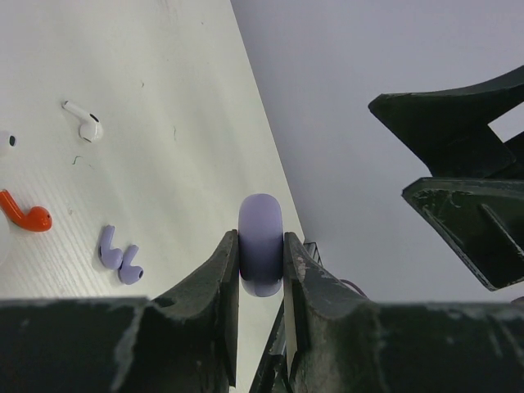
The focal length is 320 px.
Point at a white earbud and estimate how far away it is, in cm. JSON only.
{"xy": [92, 131], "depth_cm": 23.3}
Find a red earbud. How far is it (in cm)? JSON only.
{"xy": [37, 220], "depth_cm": 18.2}
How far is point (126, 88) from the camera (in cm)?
29.3
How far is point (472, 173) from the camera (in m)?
0.221
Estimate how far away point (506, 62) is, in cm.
60.4
